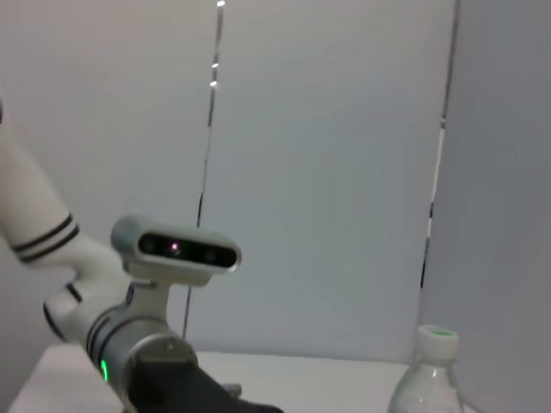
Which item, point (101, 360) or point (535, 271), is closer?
point (101, 360)

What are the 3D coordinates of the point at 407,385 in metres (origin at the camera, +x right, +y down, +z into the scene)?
(0.096, 0.135, 0.398)

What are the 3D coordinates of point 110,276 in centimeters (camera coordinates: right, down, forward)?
(-16.2, 6.5, 49.7)

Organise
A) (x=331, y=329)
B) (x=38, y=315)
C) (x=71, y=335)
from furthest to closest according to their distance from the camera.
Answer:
(x=331, y=329) → (x=38, y=315) → (x=71, y=335)

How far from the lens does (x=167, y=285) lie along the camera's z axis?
1.383 ft

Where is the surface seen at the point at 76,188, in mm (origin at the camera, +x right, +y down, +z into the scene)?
(-309, -29, 791)

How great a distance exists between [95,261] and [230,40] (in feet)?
1.52

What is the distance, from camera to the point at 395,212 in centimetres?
90.8

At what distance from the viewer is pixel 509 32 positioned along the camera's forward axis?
0.77m

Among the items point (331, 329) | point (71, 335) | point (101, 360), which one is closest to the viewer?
point (101, 360)

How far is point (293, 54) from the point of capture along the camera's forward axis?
0.85 metres

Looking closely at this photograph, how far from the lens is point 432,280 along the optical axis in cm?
90.0

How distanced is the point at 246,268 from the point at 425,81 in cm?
44.1

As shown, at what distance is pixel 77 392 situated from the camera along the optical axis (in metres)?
0.62

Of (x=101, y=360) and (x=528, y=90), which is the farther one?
(x=528, y=90)

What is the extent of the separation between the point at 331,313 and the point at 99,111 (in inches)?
19.65

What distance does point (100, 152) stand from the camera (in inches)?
31.27

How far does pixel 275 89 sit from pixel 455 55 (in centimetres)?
32.0

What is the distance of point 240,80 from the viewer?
0.83 metres

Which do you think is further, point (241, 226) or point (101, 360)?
point (241, 226)

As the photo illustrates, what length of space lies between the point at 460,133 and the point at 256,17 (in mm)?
382

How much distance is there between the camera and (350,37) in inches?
34.05

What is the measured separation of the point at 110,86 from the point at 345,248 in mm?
457
